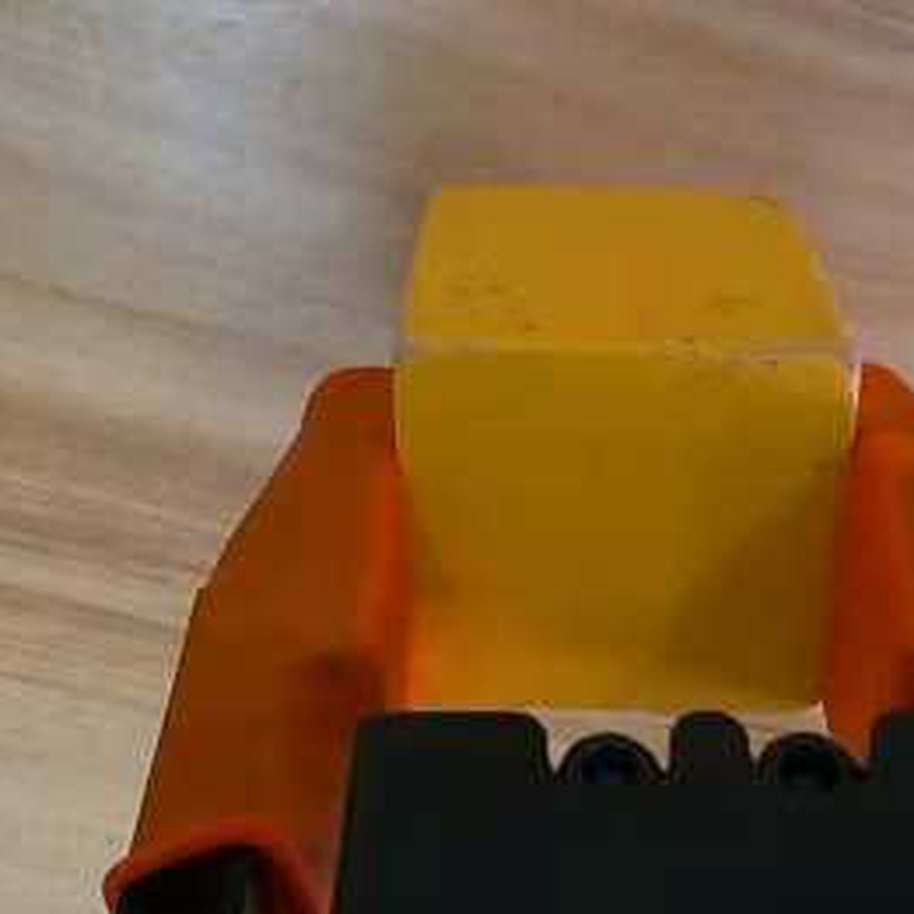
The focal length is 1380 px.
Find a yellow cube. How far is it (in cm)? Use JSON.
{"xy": [628, 369], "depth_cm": 11.9}
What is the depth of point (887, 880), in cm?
7.2
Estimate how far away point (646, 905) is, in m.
0.071
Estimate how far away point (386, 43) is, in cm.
15.4
